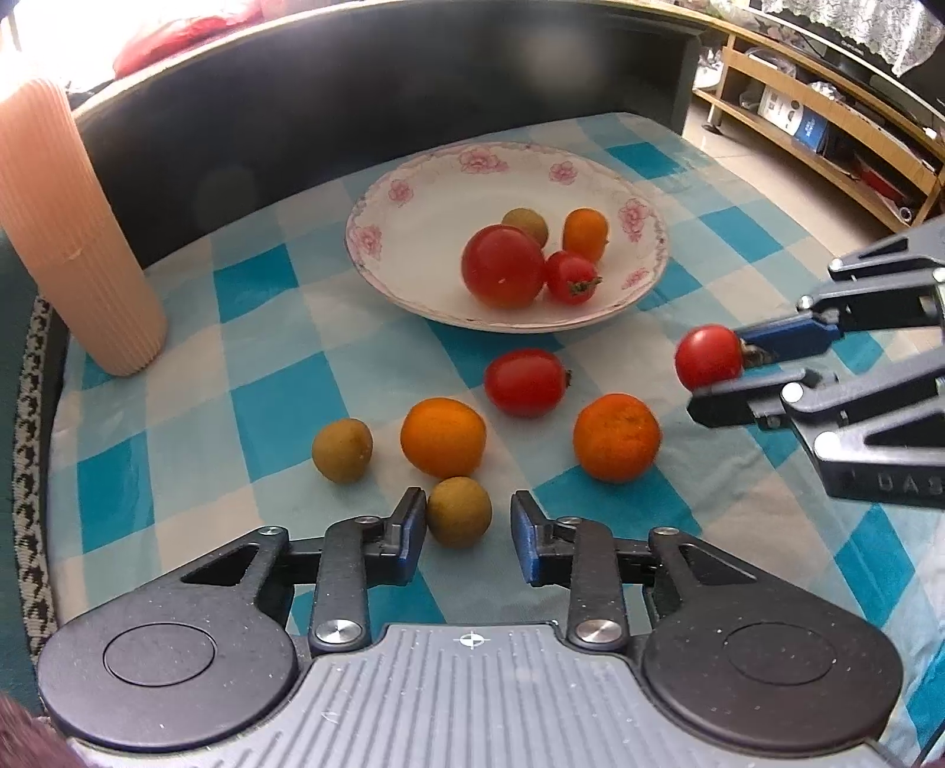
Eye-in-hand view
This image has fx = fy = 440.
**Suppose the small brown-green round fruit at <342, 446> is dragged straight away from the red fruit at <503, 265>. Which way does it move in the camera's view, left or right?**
left

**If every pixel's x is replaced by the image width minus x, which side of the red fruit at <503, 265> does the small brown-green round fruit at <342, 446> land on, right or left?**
right

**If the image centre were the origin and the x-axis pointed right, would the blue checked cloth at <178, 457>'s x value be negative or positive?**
negative

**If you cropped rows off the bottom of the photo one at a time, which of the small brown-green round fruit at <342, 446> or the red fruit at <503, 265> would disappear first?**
the small brown-green round fruit

